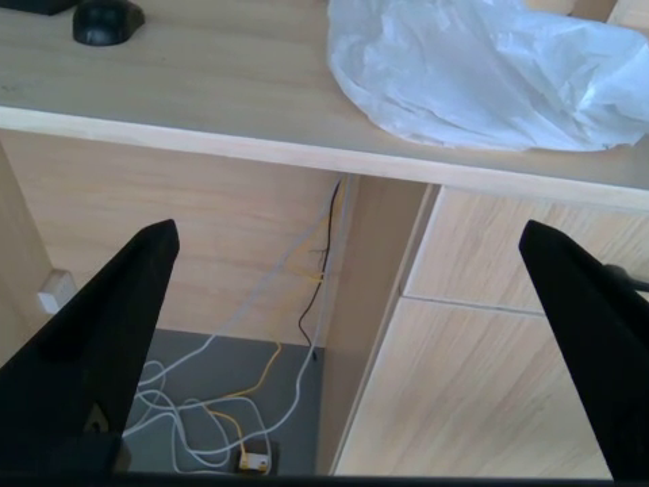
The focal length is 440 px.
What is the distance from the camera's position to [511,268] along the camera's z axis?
0.390m

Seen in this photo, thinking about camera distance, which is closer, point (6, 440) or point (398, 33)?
point (6, 440)

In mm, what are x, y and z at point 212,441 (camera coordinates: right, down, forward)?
(-270, 482, 1079)

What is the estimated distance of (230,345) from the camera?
1240mm

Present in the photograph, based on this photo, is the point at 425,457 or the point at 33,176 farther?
the point at 33,176

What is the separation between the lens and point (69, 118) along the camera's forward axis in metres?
0.321

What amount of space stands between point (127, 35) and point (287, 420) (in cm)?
94.7

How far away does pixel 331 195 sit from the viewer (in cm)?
90.8

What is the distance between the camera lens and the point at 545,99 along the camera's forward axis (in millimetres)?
303

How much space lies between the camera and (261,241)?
1010 mm

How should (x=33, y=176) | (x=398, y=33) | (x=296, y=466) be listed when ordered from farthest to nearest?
(x=296, y=466), (x=33, y=176), (x=398, y=33)

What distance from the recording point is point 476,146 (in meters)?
0.337

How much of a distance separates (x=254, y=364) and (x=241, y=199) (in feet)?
1.636

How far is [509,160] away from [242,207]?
69.4 cm

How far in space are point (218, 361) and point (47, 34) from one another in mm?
938

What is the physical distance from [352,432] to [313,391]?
0.567 m

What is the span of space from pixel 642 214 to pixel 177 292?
1036 millimetres

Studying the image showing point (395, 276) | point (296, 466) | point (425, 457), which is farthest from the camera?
point (296, 466)

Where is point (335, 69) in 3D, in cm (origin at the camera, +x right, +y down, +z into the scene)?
(1.0, -14.3, 36.9)

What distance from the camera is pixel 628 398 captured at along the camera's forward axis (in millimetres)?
85

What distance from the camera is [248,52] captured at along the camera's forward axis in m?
0.451

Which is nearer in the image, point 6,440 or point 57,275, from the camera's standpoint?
point 6,440

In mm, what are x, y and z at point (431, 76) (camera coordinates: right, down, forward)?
(79, -123, 331)
